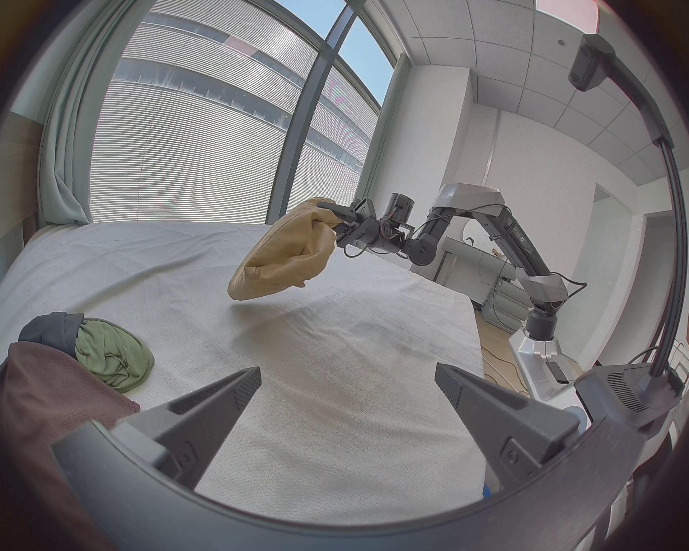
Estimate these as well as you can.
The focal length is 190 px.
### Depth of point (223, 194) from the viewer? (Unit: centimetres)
approx. 105.3 cm

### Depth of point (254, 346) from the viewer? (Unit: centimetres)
approx. 29.2 cm

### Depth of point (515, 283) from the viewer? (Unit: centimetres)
approx. 181.3 cm

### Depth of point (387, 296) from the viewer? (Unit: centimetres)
approx. 66.6 cm

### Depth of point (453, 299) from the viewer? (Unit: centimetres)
approx. 91.3 cm

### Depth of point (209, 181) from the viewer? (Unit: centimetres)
approx. 93.1 cm

